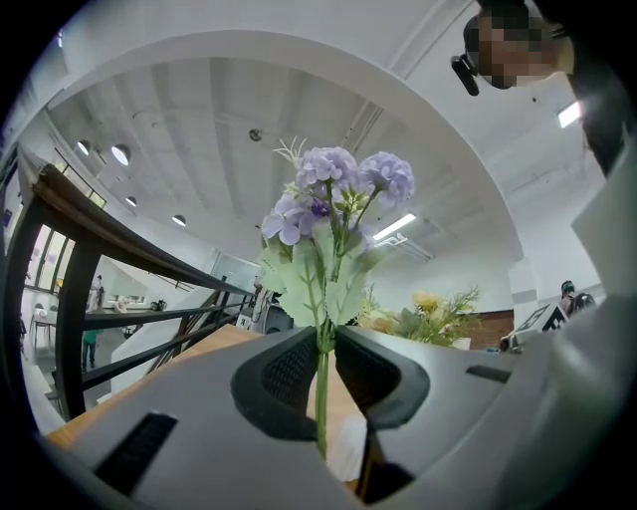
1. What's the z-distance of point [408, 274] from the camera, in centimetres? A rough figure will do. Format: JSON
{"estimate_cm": 381}
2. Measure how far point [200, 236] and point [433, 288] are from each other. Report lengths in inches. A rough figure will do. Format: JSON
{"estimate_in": 316}
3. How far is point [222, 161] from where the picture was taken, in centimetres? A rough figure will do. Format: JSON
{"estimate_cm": 302}
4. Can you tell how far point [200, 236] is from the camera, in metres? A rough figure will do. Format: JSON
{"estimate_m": 5.20}
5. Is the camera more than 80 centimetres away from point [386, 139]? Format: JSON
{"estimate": true}
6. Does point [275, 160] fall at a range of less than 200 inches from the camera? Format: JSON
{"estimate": true}
